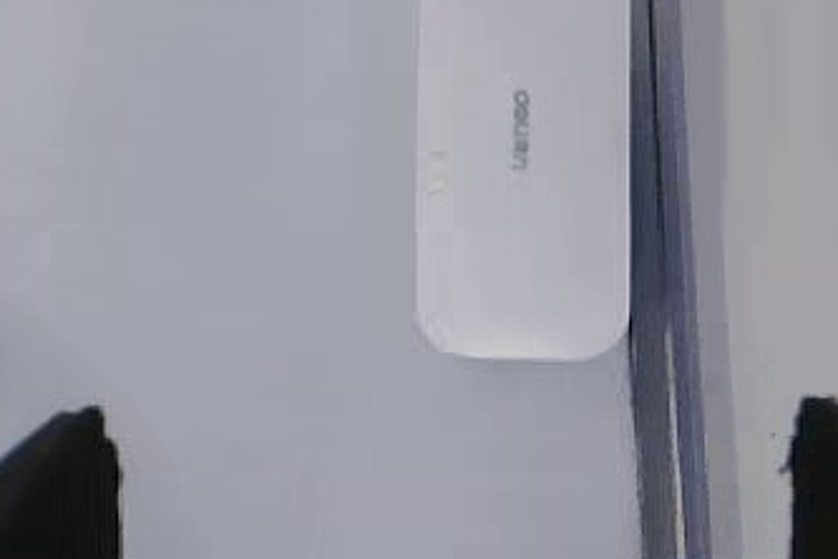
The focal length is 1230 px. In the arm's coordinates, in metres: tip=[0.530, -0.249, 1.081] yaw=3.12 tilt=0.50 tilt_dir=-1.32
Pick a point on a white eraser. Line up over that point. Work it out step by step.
White eraser: pixel (522, 202)
Where the gripper would land: (550, 357)
Gap right in the picture ≈ -0.008 m
Gap up in the picture ≈ 0.045 m
Picture right, in the arm's axes = (cos(yaw), sin(yaw)) = (cos(3.12), sin(3.12)) = (-1.000, 0.022)
Picture up, in the arm's axes = (-sin(yaw), cos(yaw)) = (-0.022, -1.000)
Move = gap right · picture right + gap up · picture up = -0.008 · (-1.000, 0.022) + 0.045 · (-0.022, -1.000) = (0.007, -0.045) m
New position = tip + move = (0.530, -0.249) + (0.007, -0.045) = (0.537, -0.294) m
Length of the move = √(0.007² + (-0.045)²) = 0.046 m
Lined up to begin with (within 0.02 m)? 0.046 ≥ 0.02, so no
